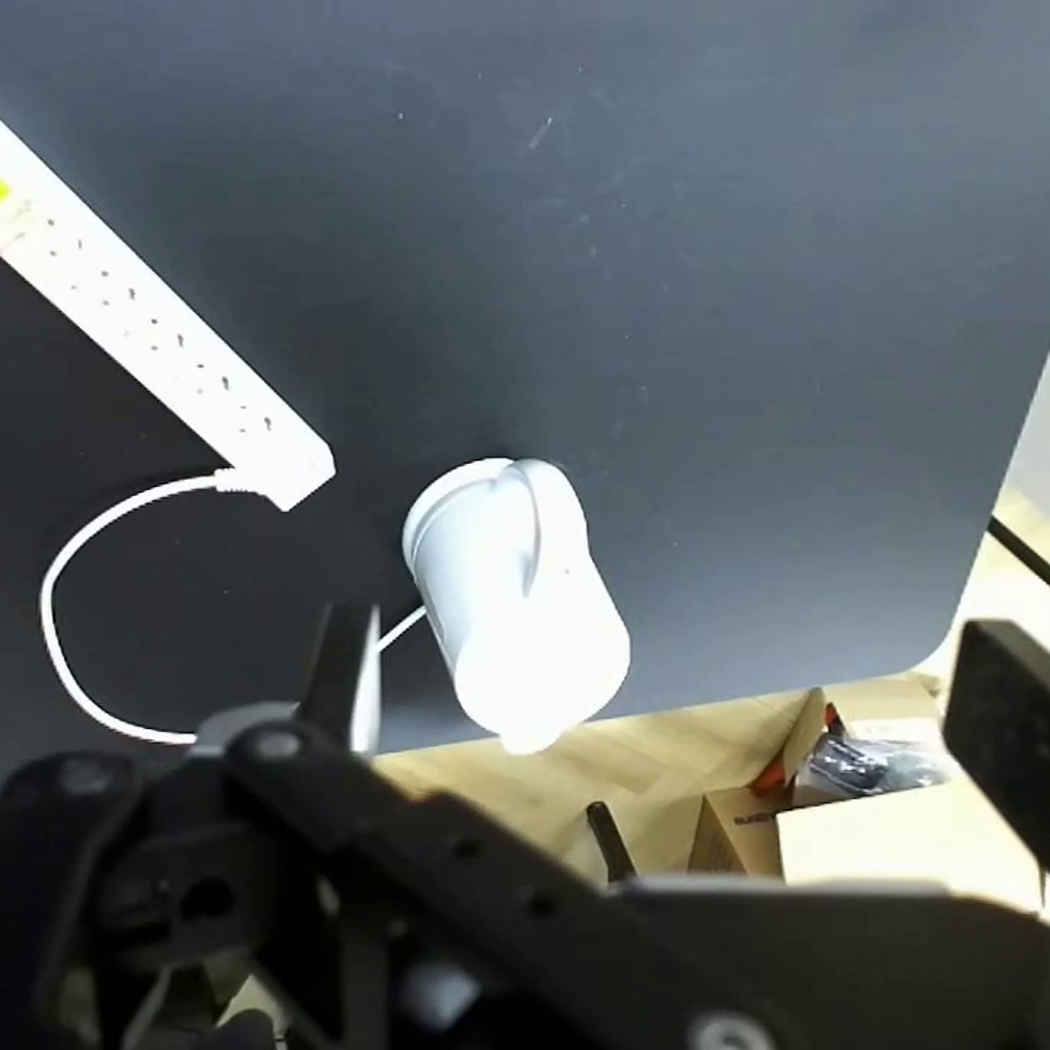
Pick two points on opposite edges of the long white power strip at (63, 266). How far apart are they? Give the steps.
Physical span ≈ 5.9 cm
Endpoints: (40, 291), (104, 223)
Span in pixels = √((104 − 40)² + (291 − 223)²) = 93 px
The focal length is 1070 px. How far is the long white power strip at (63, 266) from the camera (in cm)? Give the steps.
Depth = focal length × physical span / span in pixels = 1070 × 5.9 / 93 = 67.9 cm
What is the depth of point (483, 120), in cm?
68.7
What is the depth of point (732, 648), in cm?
101.6
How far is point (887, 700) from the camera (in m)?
2.204
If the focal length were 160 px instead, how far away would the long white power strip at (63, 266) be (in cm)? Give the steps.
Depth = focal length × physical span / span in pixels = 160 × 5.9 / 93 = 10.2 cm
